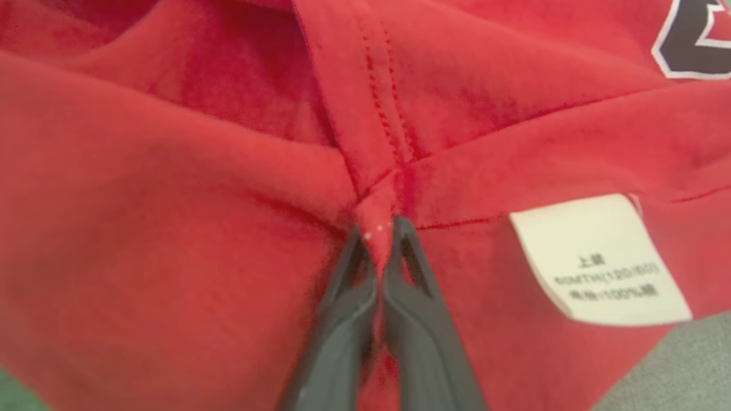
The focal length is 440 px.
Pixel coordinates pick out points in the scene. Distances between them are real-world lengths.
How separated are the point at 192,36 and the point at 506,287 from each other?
9.5 centimetres

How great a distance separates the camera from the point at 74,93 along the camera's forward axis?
8.1 cm

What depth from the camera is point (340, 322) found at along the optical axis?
0.242ft

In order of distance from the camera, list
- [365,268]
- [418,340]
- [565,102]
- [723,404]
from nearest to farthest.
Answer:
1. [418,340]
2. [365,268]
3. [565,102]
4. [723,404]

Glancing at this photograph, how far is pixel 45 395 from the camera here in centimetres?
7.3

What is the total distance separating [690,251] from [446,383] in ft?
0.32

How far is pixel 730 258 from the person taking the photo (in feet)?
0.41

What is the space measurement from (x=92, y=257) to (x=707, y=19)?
8.31 inches

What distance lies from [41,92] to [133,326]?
0.148 feet

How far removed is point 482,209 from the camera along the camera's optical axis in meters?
0.11

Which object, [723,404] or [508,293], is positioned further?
[723,404]

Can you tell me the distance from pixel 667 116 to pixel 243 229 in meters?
0.12

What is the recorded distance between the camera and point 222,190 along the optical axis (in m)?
0.09

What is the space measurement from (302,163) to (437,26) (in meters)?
0.05

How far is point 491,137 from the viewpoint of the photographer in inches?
4.40

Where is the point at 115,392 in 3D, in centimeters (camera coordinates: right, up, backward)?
(-4.4, -3.3, -7.6)

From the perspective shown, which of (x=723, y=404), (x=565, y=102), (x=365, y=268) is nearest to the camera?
(x=365, y=268)

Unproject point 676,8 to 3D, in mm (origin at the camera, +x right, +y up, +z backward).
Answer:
(115, 73, -156)

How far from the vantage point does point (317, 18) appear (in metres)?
0.10

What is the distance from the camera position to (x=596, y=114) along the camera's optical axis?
0.385ft

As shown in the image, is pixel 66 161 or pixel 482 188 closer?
pixel 66 161

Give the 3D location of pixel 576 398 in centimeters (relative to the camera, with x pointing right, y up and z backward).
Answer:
(5.4, -4.9, -10.6)

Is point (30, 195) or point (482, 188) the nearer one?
point (30, 195)
